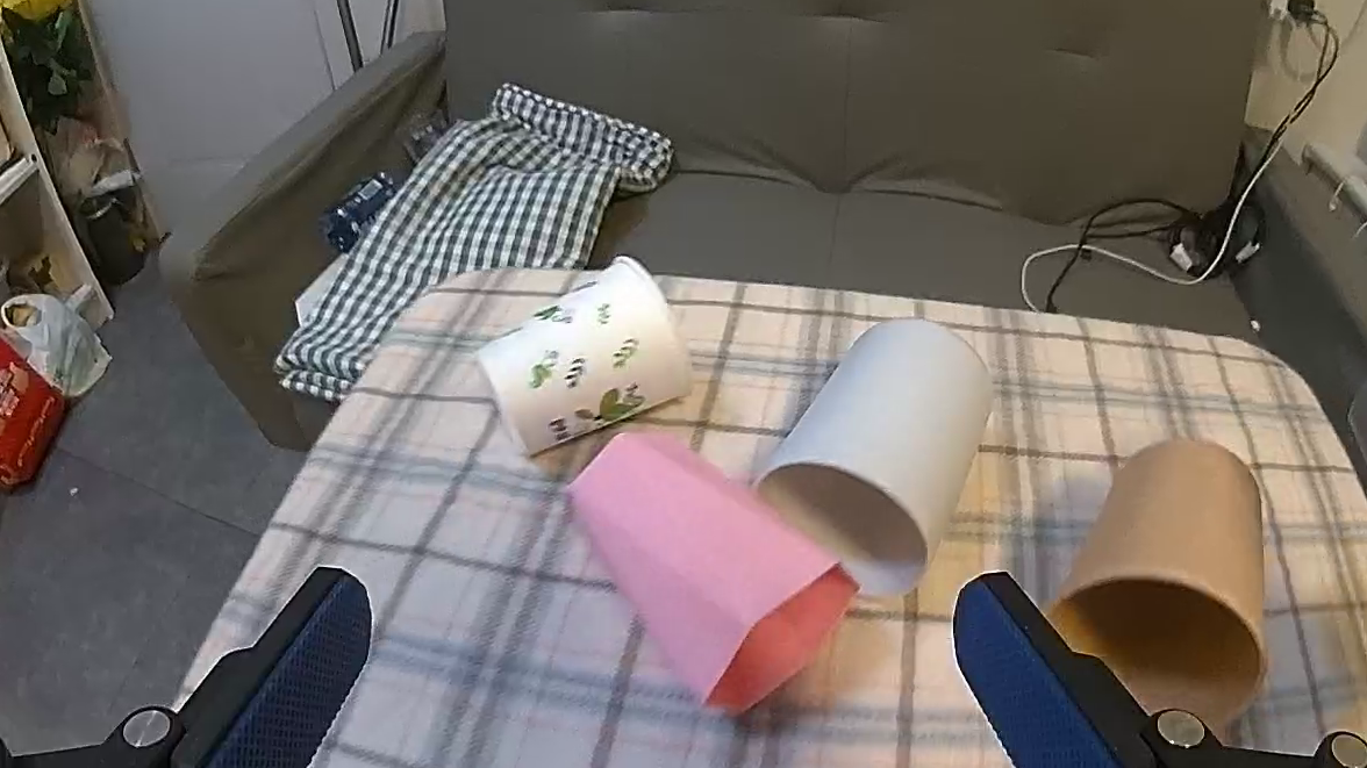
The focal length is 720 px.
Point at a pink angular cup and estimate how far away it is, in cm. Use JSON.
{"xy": [734, 597], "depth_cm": 20.3}
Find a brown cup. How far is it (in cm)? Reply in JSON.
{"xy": [1122, 614], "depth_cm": 24.1}
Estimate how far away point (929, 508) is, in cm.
22.9
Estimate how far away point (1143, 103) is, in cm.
72.7
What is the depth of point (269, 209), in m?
0.74
